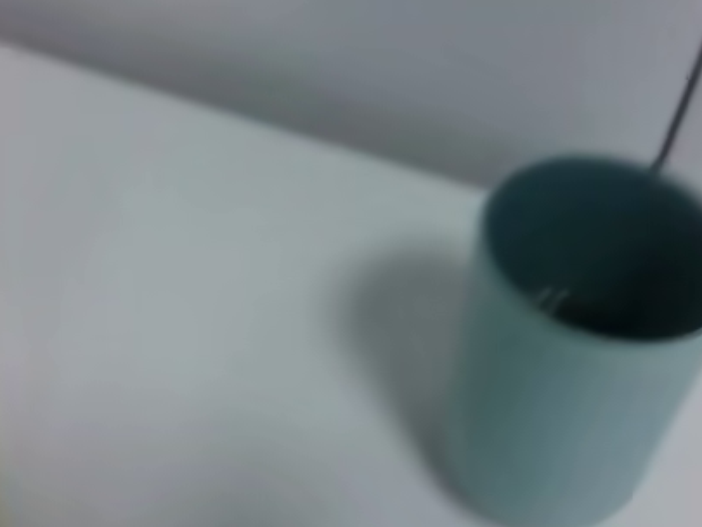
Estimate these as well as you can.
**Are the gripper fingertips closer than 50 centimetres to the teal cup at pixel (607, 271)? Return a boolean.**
true

